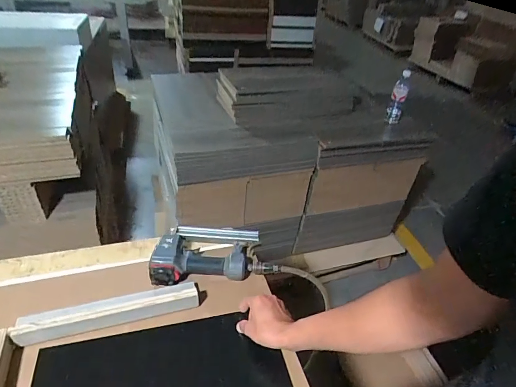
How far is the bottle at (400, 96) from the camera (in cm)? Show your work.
Opposite edges: (407, 68), (390, 124)
Physical size ≈ 22.0 cm
Apparent size = sqrt((407 - 390)^2 + (124 - 68)^2) = 59 px
Focal length ≈ 360 px
Distance = focal length * physical size / apparent size = 360 * 22.0 / 59 = 134.2 cm
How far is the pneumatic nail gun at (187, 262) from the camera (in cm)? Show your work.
Opposite edges: (152, 252), (259, 244)
Physical size ≈ 24.1 cm
Apparent size = sqrt((259 - 152)^2 + (252 - 244)^2) = 107 px
Distance = focal length * physical size / apparent size = 360 * 24.1 / 107 = 81.1 cm
